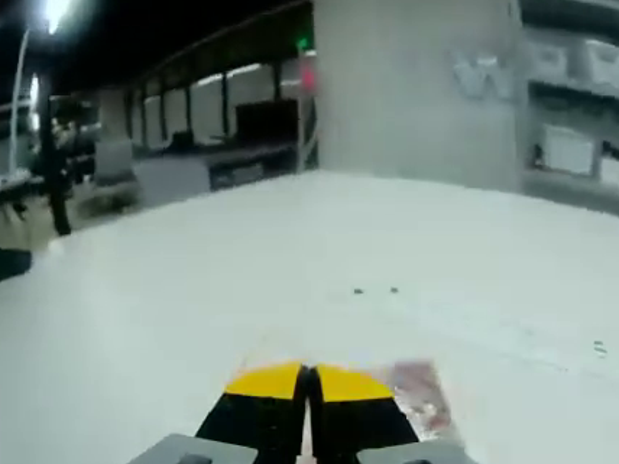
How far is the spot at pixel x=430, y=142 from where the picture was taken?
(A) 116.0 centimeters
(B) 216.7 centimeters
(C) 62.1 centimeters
(B)
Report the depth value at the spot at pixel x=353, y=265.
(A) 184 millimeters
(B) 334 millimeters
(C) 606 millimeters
(B)
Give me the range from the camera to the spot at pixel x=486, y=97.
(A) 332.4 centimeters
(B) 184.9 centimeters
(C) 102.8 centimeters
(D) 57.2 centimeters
(B)
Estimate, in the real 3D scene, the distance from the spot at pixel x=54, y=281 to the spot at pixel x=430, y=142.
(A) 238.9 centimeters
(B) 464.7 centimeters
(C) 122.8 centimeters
(A)
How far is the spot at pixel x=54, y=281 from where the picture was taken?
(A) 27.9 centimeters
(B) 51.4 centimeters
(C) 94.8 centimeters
(A)
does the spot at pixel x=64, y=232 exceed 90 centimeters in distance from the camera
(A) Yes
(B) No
(B)
